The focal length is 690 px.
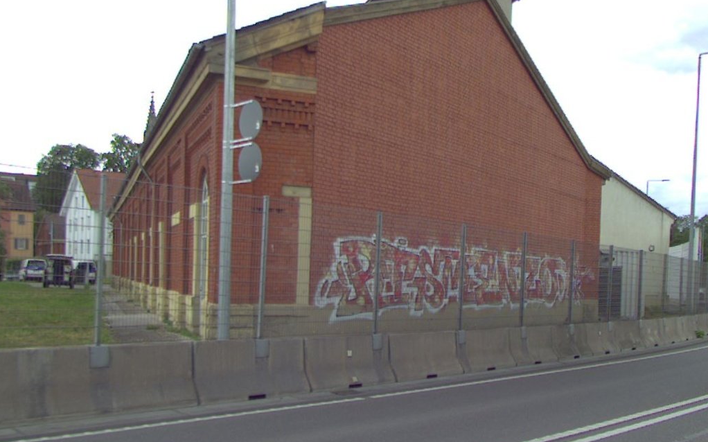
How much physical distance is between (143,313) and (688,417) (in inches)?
635

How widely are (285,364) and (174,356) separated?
1.91m

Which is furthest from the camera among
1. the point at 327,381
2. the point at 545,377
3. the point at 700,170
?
the point at 700,170

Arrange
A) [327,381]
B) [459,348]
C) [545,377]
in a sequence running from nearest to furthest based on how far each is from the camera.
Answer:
[327,381] < [545,377] < [459,348]

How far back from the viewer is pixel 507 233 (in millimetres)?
18956

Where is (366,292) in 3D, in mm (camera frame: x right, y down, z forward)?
(246, 1405, 13952)

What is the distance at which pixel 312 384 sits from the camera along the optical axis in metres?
10.5

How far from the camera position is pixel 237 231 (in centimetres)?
1202

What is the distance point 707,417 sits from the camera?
27.8ft

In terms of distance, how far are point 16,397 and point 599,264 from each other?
798 inches

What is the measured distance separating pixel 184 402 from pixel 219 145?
4640 mm

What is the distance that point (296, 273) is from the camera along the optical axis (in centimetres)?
1251

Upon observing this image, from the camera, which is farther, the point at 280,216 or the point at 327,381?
the point at 280,216

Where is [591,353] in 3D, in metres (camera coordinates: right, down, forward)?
(6.06, 3.25, 17.51)

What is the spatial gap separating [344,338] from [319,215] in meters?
2.56

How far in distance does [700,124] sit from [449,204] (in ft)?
63.5

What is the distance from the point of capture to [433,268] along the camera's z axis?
15982 millimetres

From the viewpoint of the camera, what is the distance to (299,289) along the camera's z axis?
1253 centimetres

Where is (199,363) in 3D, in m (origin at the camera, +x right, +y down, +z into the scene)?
(-2.15, 1.89, 9.34)

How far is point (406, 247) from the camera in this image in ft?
49.9

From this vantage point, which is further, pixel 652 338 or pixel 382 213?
pixel 652 338

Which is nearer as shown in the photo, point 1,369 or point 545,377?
point 1,369

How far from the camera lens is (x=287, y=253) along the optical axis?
1252cm
